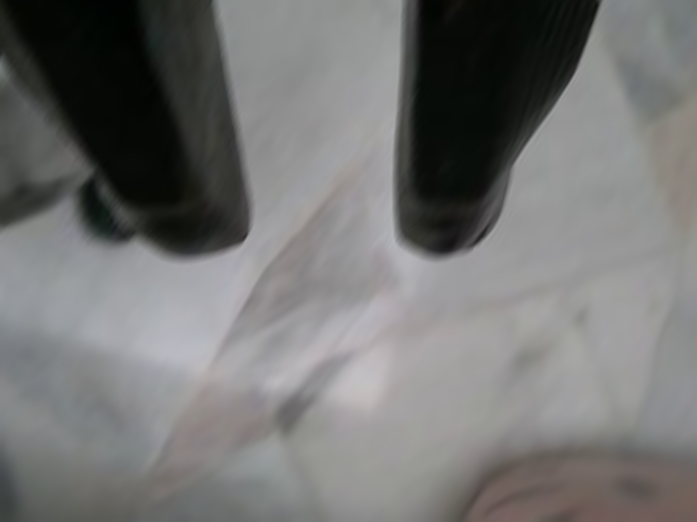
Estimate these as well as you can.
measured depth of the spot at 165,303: 23.8 in
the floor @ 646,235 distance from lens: 25.8 in
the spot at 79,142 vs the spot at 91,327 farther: the spot at 91,327
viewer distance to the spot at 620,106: 25.4 in
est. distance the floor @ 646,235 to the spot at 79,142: 26.4 in
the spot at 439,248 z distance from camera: 5.0 in
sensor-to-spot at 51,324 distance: 23.5 in
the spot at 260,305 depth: 24.1 in
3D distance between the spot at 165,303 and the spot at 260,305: 3.3 in
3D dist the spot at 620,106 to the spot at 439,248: 23.4 in
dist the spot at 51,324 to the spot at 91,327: 1.4 in
